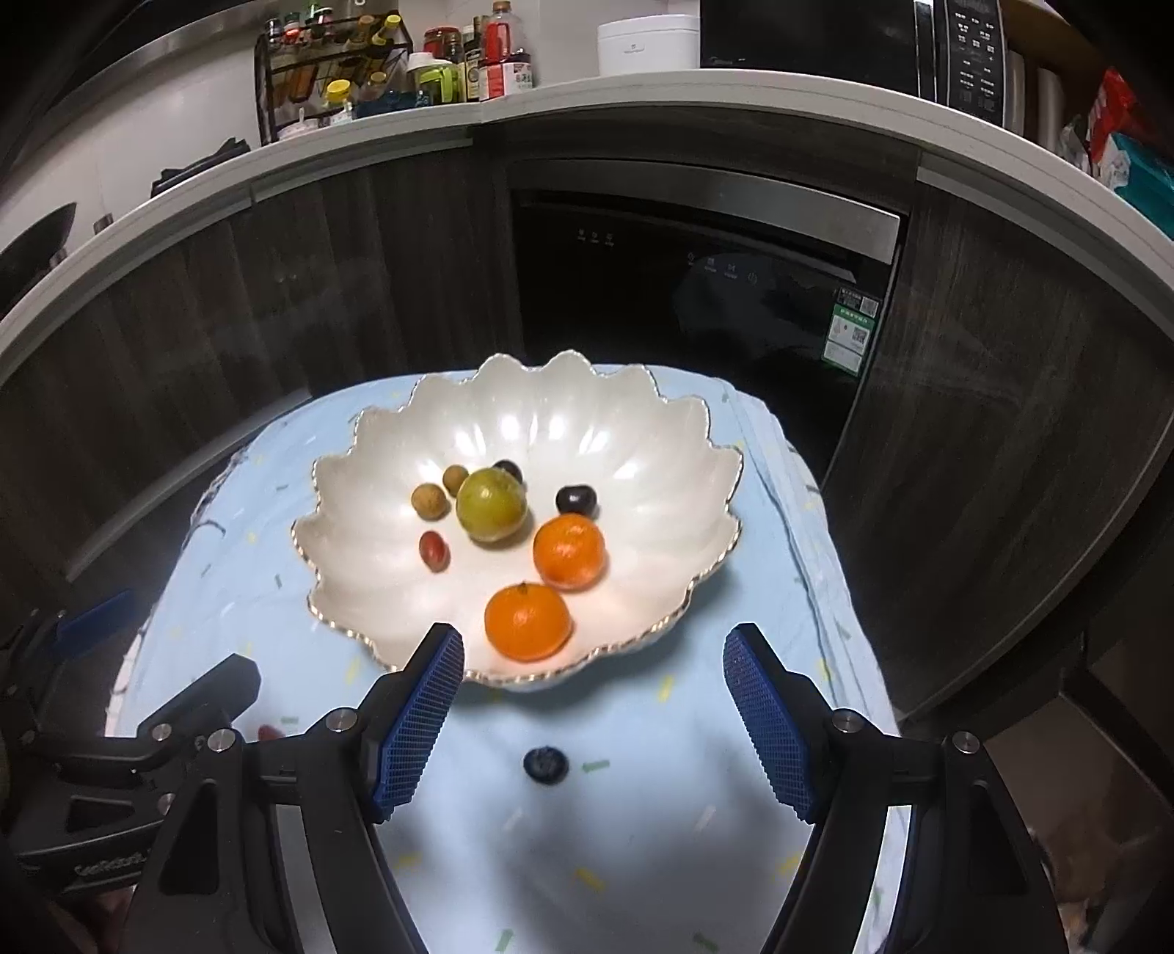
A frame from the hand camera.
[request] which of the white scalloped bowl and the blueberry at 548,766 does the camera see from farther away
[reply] Comparing the blueberry at 548,766 and the white scalloped bowl, the more distant object is the white scalloped bowl.
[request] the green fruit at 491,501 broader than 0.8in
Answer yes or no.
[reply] yes
